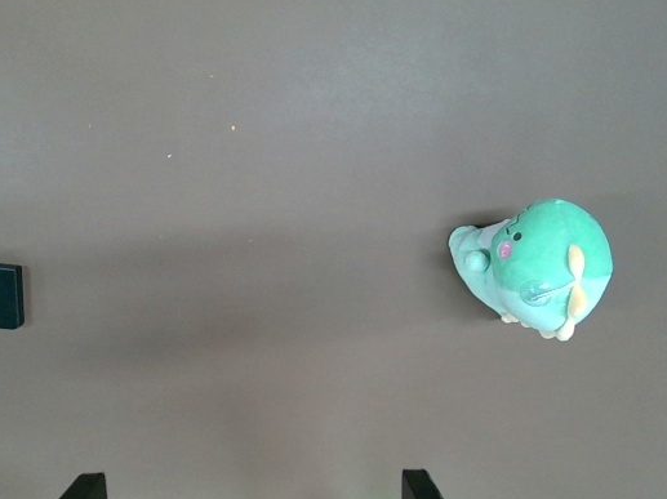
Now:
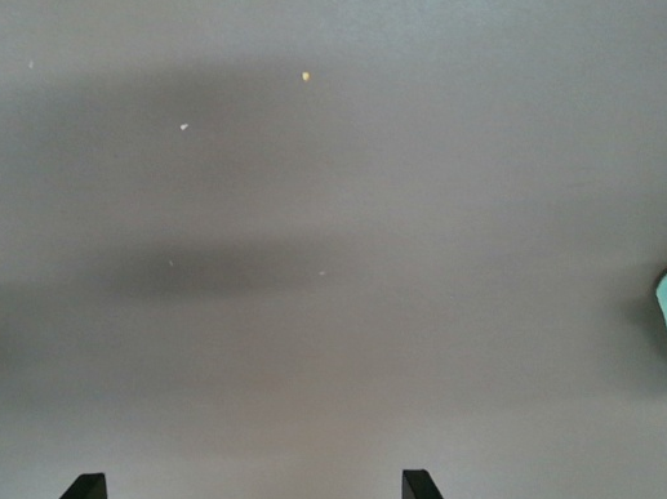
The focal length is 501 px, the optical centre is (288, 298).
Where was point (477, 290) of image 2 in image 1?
[343, 249]
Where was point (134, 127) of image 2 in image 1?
[143, 157]
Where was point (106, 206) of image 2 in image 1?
[124, 203]
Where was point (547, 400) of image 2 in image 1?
[402, 326]
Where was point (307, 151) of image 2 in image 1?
[236, 168]
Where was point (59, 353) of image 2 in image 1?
[89, 301]
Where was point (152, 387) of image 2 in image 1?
[147, 324]
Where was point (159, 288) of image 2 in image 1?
[153, 253]
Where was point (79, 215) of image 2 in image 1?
[109, 209]
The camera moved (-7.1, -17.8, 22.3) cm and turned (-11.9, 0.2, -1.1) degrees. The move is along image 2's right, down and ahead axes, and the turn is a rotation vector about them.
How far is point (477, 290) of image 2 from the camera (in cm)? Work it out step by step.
Match in image 1: (343, 249)
Lens distortion: small
Without the rotation = (343, 249) rotated by (11.9, -0.2, 1.1) degrees = (346, 141)
Parallax in y = 141 - 290 = -149 px
Pixels from centre = 141 - 298 = -157 px
Depth = (focal length * move down - pixels from centre * move ahead) / parallax = (501 * (-17.8) - (-157) * 22.3) / (-149) = (-8917.8 - (-3501.1)) / (-149) = -5416.7 / (-149) = 36.4 cm
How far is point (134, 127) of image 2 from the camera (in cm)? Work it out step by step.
Match in image 1: (143, 157)
Lens distortion: small
Without the rotation = (143, 157) rotated by (11.9, -0.2, 1.1) degrees = (132, 32)
Parallax in y = 32 - 127 = -95 px
Pixels from centre = 32 - 298 = -266 px
Depth = (focal length * move down - pixels from centre * move ahead) / parallax = (501 * (-17.8) - (-266) * 22.3) / (-95) = (-8917.8 - (-5931.8)) / (-95) = -2986 / (-95) = 31.4 cm
